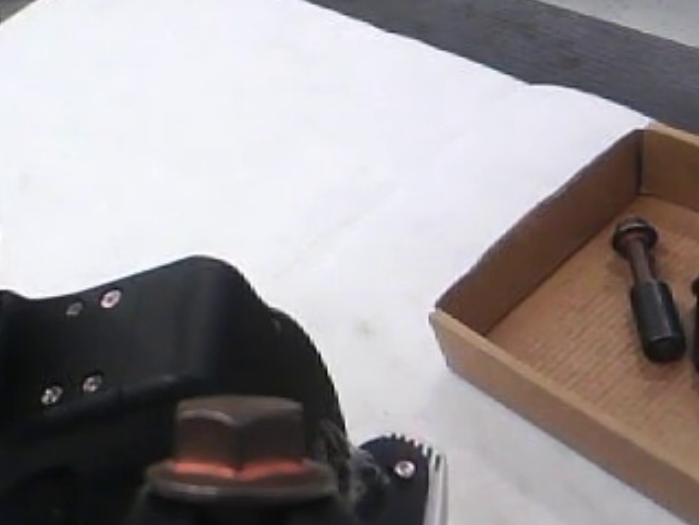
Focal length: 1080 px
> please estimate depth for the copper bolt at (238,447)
106mm
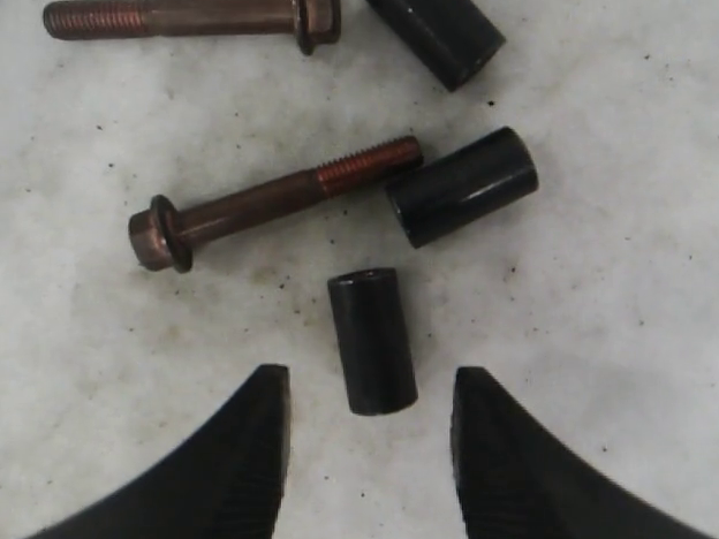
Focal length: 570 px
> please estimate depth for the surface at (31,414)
158mm
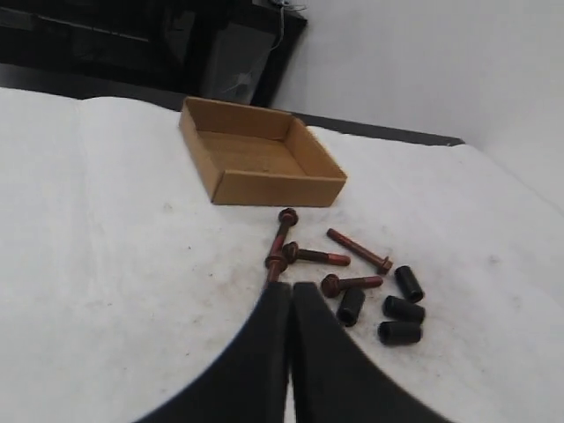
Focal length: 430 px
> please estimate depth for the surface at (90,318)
278mm
